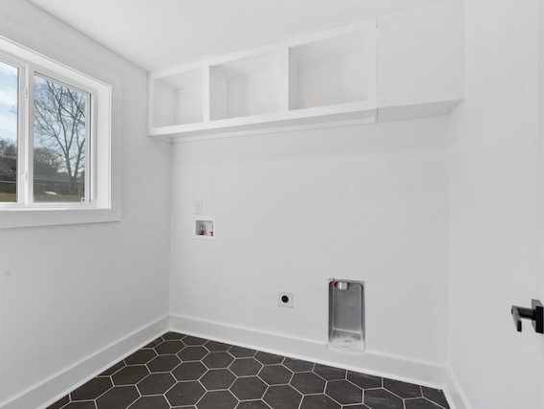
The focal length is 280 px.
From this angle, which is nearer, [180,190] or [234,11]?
[234,11]

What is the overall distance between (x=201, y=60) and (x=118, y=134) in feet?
2.80

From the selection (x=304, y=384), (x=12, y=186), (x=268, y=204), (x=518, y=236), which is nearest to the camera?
(x=518, y=236)

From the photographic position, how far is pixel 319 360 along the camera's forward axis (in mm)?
2094

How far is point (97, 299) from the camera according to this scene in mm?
1923

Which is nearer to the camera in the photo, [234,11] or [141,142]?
[234,11]

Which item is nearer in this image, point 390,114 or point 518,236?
point 518,236

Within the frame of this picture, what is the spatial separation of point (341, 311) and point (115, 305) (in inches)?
67.8

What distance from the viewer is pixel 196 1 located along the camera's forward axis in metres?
1.54

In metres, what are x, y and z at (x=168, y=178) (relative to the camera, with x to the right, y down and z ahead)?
(-0.97, -0.24, 2.57)

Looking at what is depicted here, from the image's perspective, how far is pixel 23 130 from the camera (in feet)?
5.15

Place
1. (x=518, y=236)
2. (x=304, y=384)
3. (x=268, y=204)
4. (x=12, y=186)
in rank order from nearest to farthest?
(x=518, y=236) < (x=12, y=186) < (x=304, y=384) < (x=268, y=204)

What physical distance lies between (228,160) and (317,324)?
4.87ft

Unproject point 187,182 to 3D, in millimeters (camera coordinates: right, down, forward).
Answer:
(-771, -201, 2521)

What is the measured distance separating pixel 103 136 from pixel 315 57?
1667mm

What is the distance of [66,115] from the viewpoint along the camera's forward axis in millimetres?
1840

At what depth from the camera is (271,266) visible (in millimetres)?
2250

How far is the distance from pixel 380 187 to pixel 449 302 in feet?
2.77

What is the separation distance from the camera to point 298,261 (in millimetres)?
2174

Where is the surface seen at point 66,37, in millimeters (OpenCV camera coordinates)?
(-1290, -1043, 1700)

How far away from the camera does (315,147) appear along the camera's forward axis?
212 cm

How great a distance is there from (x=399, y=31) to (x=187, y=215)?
207 cm

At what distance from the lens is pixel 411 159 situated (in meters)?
1.91
